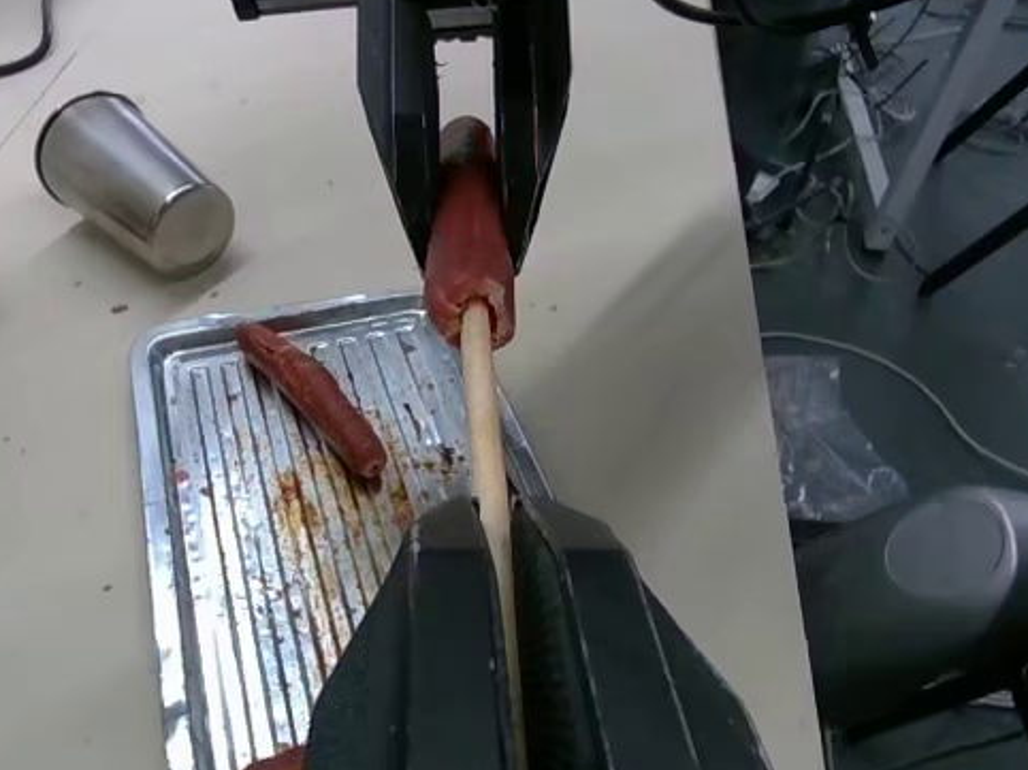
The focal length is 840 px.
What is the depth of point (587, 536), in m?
0.079
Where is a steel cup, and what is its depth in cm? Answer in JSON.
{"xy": [141, 182], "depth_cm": 36.0}
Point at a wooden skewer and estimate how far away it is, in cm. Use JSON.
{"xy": [480, 414], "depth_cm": 11.0}
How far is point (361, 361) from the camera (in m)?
0.341
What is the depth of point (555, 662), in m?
0.069
